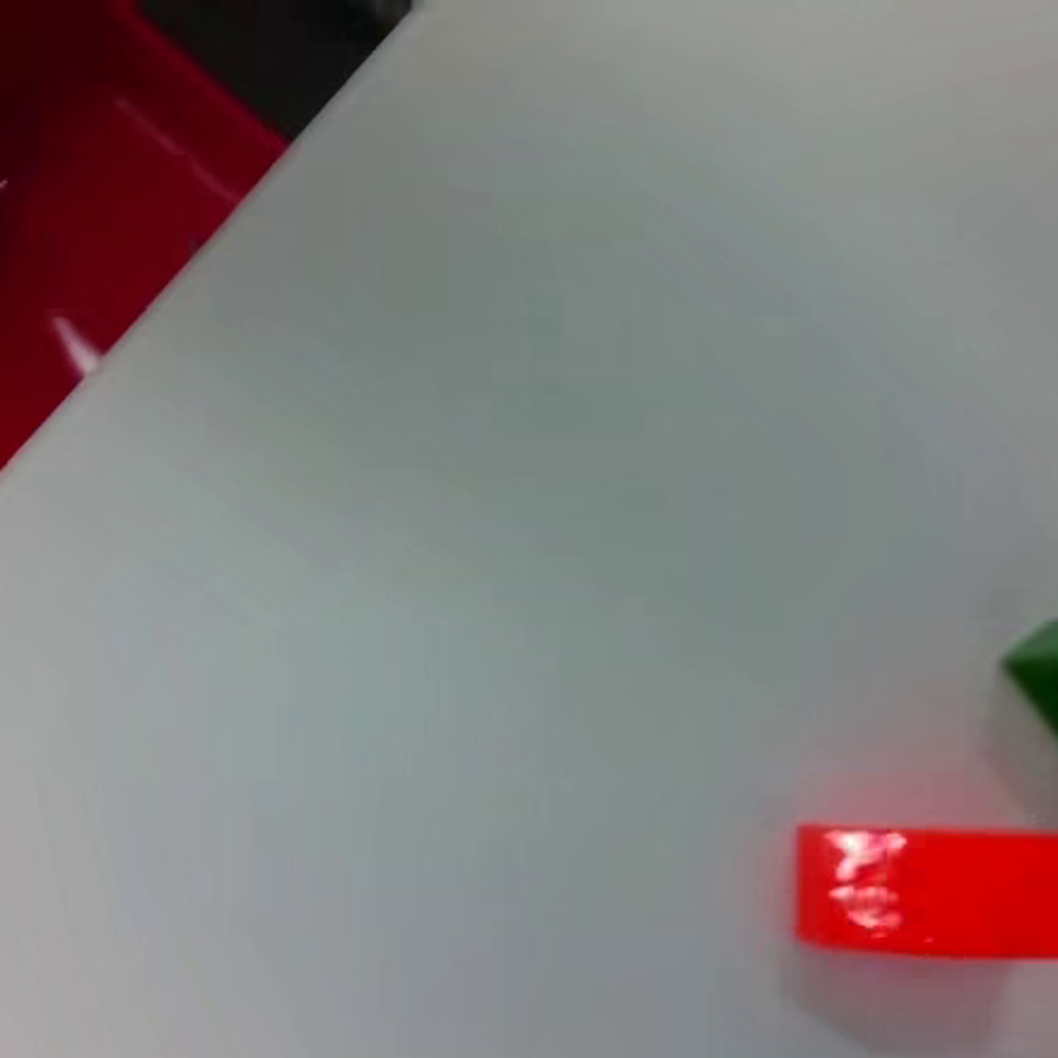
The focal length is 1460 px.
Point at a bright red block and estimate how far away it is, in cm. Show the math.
Location: (878, 890)
Opposite edges: (938, 954), (943, 829)
Size in the image = sqrt((943 - 938)^2 + (954 - 829)^2) = 125 px
Physical size ≈ 1.5 cm
Distance from the camera = focal length * physical size / size in the image = 1460 * 1.5 / 125 = 17.5 cm
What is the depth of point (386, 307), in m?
0.195
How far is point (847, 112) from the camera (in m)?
0.205
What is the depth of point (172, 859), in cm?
18.5
